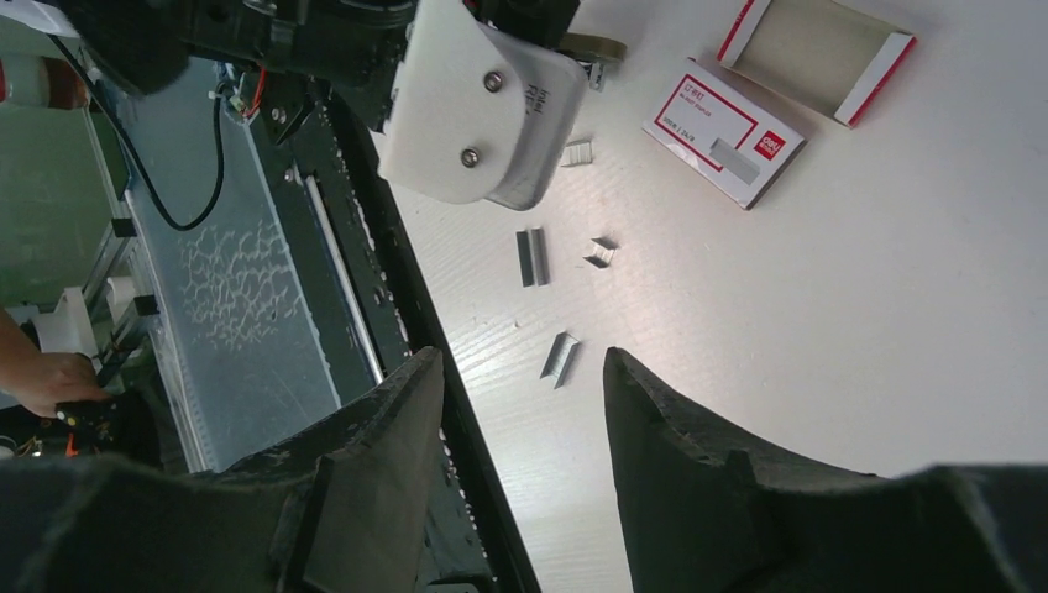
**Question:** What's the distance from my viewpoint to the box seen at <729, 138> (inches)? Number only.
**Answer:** 9.6

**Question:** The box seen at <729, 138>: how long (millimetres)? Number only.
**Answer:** 66

